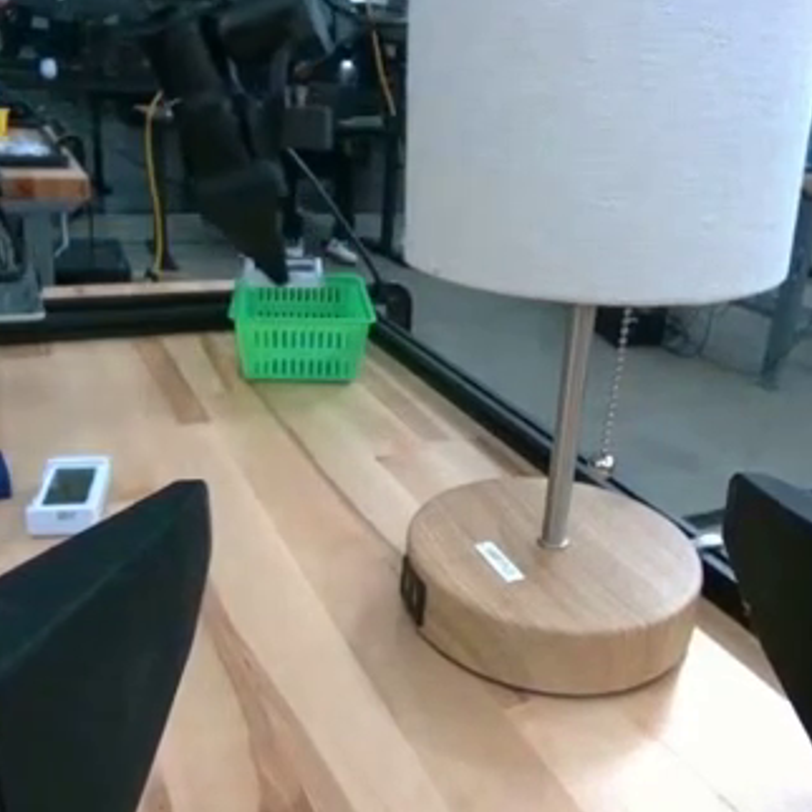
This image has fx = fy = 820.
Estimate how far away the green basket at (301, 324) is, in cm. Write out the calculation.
Actual size ≈ 10.4 cm
Edges: (235, 327), (369, 327)
Size in the image = 369 - 235 = 134 px
Distance = focal length * actual size / size in the image = 820 * 10.4 / 134 = 63.6 cm
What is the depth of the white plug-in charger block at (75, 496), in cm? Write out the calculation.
Actual size ≈ 3.6 cm
Edges: (36, 496), (104, 496)
Size in the image = 104 - 36 = 68 px
Distance = focal length * actual size / size in the image = 820 * 3.6 / 68 = 43.4 cm
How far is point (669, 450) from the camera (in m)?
2.672
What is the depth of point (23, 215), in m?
1.576
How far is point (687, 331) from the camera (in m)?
3.644
